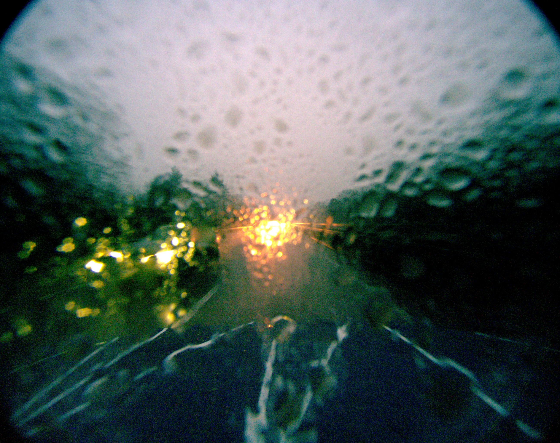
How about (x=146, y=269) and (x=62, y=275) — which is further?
(x=62, y=275)

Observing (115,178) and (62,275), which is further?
(115,178)

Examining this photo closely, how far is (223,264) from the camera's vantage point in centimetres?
797

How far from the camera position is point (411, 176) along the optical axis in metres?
45.6

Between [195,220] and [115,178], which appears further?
[115,178]

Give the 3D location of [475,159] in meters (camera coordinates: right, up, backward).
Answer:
(29.98, 9.85, -30.30)

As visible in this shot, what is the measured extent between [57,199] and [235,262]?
44584 millimetres

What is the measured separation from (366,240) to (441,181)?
35919mm

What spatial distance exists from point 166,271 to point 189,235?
1862 millimetres

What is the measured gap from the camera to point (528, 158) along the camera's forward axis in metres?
24.4

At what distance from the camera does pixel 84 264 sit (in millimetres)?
9348

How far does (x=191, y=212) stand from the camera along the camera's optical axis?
28.3 metres

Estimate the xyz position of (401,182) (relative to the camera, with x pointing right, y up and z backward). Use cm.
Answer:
(3009, 1014, -4893)

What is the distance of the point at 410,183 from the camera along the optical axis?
167 feet

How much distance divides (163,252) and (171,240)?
2386 millimetres

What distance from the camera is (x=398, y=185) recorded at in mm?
48242

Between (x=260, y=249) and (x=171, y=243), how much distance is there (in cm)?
303

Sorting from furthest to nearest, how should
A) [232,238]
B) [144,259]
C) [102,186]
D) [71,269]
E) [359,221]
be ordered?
[359,221] > [102,186] > [232,238] > [71,269] > [144,259]

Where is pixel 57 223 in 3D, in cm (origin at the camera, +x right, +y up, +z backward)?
(-1824, 1, -1602)

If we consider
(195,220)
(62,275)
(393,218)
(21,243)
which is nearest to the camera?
(62,275)

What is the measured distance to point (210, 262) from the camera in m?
7.59

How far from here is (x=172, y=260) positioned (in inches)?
210

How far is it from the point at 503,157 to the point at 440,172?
12.9 m
